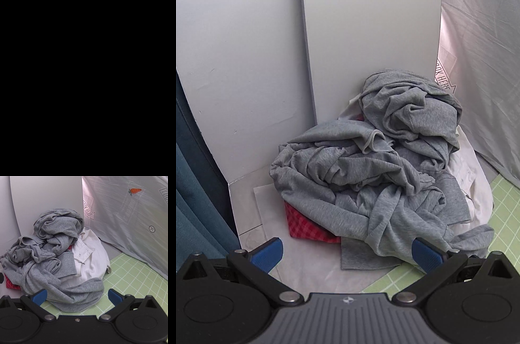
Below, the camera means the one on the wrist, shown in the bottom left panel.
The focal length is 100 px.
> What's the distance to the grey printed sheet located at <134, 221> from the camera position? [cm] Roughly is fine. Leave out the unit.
37
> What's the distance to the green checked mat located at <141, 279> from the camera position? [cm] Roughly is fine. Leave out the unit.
33
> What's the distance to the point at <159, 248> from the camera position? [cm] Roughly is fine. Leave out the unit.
32
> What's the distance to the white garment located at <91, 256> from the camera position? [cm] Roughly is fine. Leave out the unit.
32
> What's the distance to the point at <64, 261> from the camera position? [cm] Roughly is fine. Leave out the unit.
26
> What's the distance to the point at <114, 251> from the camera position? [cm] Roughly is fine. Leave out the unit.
46
